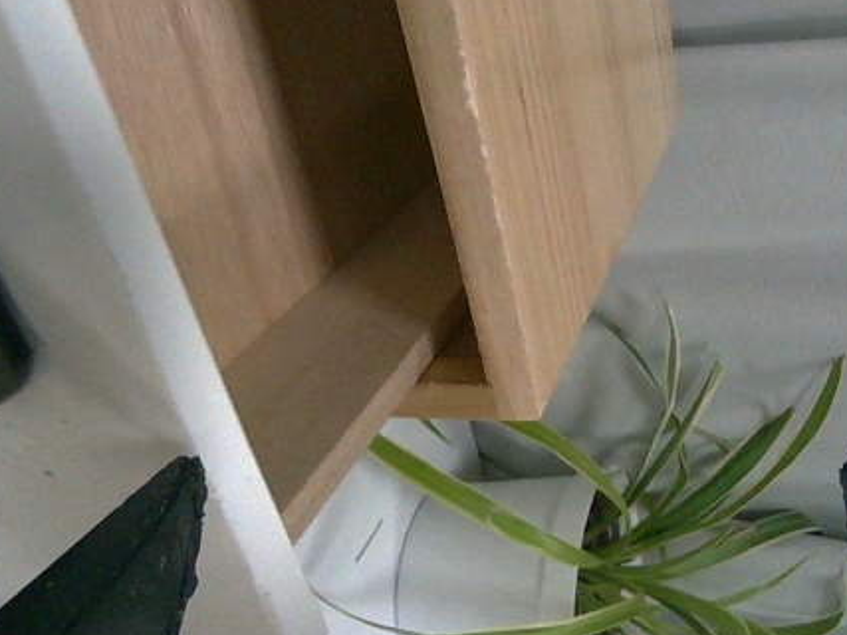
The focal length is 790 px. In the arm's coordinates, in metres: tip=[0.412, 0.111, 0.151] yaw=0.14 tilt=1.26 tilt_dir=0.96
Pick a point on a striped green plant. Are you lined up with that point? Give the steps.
Striped green plant: pixel (635, 604)
Where the gripper would land, going straight down: (358, 464)
Offset right in the image ≈ 0.379 m
Offset up in the image ≈ -0.064 m
Image right, in the arm's axes = (cos(yaw), sin(yaw)) = (cos(0.14), sin(0.14)) = (0.990, 0.140)
Image up, in the arm's axes = (-sin(yaw), cos(yaw)) = (-0.140, 0.990)
Move = offset right · image right + offset up · image up = 0.379 · (0.990, 0.140) + (-0.064) · (-0.140, 0.990) = (0.384, -0.010) m
New position = tip + move = (0.412, 0.111) + (0.384, -0.010) = (0.796, 0.101) m
Distance to move = √(0.384² + (-0.010)²) = 0.384 m
Lined up (within 0.02 m)? 0.384 ≥ 0.02, so no
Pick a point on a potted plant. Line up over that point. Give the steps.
Potted plant: pixel (564, 580)
Where the gripper would land, going straight down: (358, 464)
Offset right in the image ≈ 0.369 m
Offset up in the image ≈ -0.053 m
Image right, in the arm's axes = (cos(yaw), sin(yaw)) = (cos(0.14), sin(0.14)) = (0.990, 0.140)
Image up, in the arm's axes = (-sin(yaw), cos(yaw)) = (-0.140, 0.990)
Move = offset right · image right + offset up · image up = 0.369 · (0.990, 0.140) + (-0.053) · (-0.140, 0.990) = (0.373, -0.001) m
New position = tip + move = (0.412, 0.111) + (0.373, -0.001) = (0.785, 0.110) m
Distance to move = √(0.373² + (-0.001)²) = 0.373 m
Lined up already (within 0.02 m)? 0.373 ≥ 0.02, so no
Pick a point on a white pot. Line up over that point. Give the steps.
White pot: pixel (467, 580)
Where the gripper would land, going straight down: (358, 464)
Offset right in the image ≈ 0.383 m
Offset up in the image ≈ -0.058 m
Image right, in the arm's axes = (cos(yaw), sin(yaw)) = (cos(0.14), sin(0.14)) = (0.990, 0.140)
Image up, in the arm's axes = (-sin(yaw), cos(yaw)) = (-0.140, 0.990)
Move = offset right · image right + offset up · image up = 0.383 · (0.990, 0.140) + (-0.058) · (-0.140, 0.990) = (0.387, -0.004) m
New position = tip + move = (0.412, 0.111) + (0.387, -0.004) = (0.799, 0.107) m
Distance to move = √(0.387² + (-0.004)²) = 0.387 m
Lined up already (within 0.02 m)? 0.387 ≥ 0.02, so no
